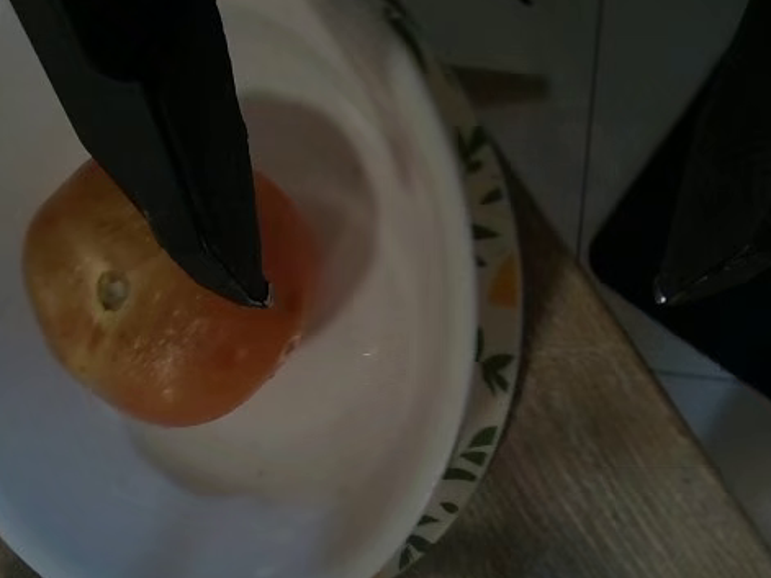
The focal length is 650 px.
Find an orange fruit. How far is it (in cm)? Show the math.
Location: (153, 320)
Opposite edges: (27, 287), (314, 307)
Apparent size = sqrt((314 - 27)^2 + (307 - 287)^2) = 288 px
True size: about 7.0 cm
Depth = focal length * true size / apparent size = 650 * 7.0 / 288 = 15.8 cm
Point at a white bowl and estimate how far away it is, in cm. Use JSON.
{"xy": [292, 528], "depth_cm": 17.3}
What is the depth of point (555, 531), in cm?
17.2
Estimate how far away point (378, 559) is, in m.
0.145
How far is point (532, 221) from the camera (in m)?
0.163
